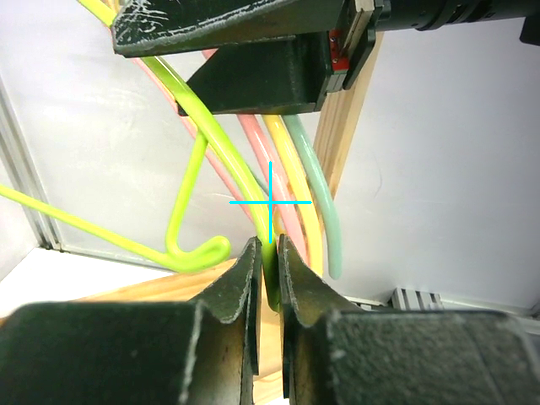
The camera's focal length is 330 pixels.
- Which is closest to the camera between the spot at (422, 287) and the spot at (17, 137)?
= spot at (17, 137)
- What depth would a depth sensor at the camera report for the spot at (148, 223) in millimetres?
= 641
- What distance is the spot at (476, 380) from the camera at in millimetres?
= 30
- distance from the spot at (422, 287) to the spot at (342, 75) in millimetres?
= 623
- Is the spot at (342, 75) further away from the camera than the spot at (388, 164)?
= nope
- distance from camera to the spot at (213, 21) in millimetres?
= 112
